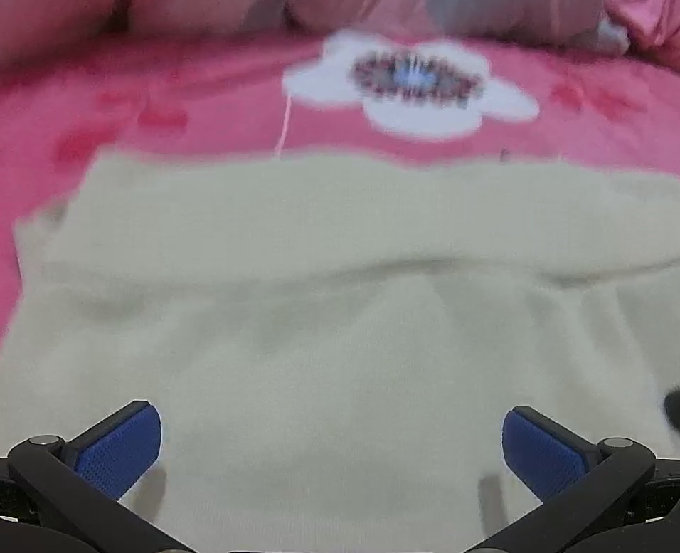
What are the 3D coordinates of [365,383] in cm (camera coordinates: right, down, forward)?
(0.9, 3.6, 18.0)

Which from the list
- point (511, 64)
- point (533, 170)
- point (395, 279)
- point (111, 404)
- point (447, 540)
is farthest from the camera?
point (511, 64)

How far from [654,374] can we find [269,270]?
0.541 feet

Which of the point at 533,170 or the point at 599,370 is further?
the point at 533,170

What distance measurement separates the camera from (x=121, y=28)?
518 millimetres

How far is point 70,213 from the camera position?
0.730 feet

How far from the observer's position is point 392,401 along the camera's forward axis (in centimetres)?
17.6

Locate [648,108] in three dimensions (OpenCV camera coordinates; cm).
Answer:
(35.1, -19.2, 51.5)

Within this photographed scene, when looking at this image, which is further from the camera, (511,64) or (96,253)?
(511,64)

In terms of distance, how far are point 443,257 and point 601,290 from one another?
0.244 ft

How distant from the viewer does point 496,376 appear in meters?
0.185

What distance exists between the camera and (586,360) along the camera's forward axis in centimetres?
19.2

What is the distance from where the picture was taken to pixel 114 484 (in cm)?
10.6

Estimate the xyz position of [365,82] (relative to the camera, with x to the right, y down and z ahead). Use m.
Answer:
(0.024, -0.179, 0.471)

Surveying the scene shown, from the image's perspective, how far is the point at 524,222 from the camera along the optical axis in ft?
0.758

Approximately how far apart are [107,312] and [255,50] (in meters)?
0.396

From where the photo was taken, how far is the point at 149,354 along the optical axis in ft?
0.604

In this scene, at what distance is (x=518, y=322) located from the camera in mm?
197

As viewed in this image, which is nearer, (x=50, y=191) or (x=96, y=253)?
(x=96, y=253)

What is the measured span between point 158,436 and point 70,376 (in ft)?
0.216

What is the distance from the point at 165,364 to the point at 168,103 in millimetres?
305

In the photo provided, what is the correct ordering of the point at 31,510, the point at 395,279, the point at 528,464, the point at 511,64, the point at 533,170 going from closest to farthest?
the point at 31,510
the point at 528,464
the point at 395,279
the point at 533,170
the point at 511,64

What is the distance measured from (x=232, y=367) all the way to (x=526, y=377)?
4.18 inches
